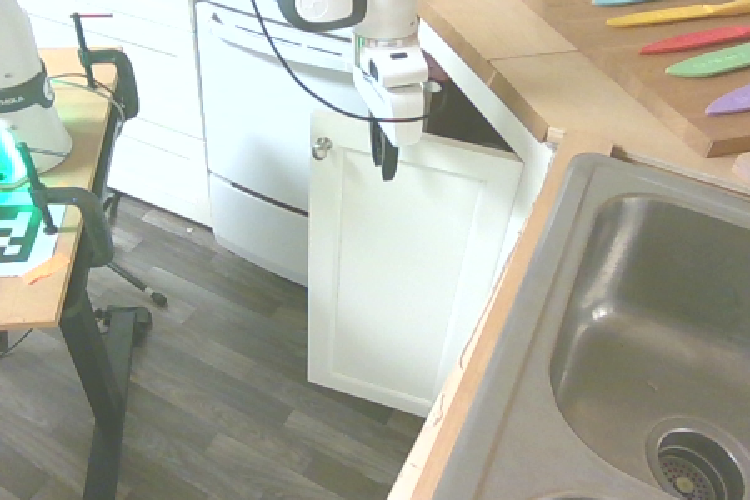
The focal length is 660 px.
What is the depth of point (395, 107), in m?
0.807
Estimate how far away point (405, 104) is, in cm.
80.9
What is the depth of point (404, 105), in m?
0.809
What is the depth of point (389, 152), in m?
0.914
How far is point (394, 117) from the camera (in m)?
0.812
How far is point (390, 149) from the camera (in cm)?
91.0
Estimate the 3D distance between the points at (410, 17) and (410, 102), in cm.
10.7
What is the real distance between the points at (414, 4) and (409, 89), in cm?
10.5
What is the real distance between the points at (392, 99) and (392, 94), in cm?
0.6
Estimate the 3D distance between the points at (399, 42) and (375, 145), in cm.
19.3
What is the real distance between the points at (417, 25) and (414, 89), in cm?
8.6
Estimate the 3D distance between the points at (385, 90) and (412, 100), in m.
0.035
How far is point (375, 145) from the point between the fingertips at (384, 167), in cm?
3.4
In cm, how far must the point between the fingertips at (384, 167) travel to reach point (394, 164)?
3.9
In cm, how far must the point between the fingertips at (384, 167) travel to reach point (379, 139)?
4.2
